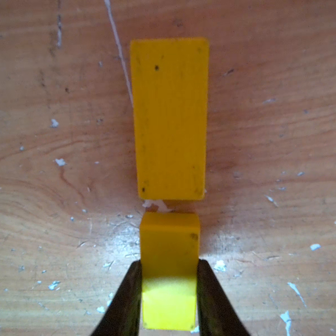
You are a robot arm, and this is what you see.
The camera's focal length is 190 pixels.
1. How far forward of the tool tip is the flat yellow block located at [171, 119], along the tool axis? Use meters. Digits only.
0.013
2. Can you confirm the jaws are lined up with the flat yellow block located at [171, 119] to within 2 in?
nope
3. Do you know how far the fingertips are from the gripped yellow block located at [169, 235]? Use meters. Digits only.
0.023
